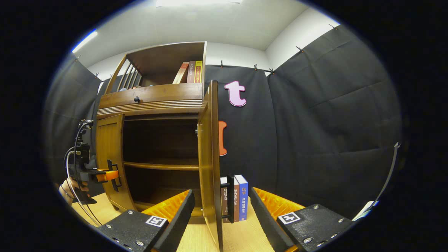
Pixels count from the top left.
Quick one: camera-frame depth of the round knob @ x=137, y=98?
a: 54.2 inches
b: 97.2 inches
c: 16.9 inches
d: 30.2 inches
c: 16.9 inches
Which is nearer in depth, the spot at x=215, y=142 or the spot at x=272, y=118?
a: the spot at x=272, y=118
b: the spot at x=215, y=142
b: the spot at x=215, y=142
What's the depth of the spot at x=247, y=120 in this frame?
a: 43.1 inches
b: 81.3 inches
a: 43.1 inches
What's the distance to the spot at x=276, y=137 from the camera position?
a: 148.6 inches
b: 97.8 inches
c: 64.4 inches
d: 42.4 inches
d: 42.4 inches
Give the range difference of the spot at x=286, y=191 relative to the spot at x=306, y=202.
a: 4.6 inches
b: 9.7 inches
b: 9.7 inches
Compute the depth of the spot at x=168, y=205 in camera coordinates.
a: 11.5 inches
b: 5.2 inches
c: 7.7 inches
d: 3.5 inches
d: 3.5 inches
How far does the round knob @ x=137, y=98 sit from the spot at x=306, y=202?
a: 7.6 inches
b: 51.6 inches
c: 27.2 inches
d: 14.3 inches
b: 51.6 inches
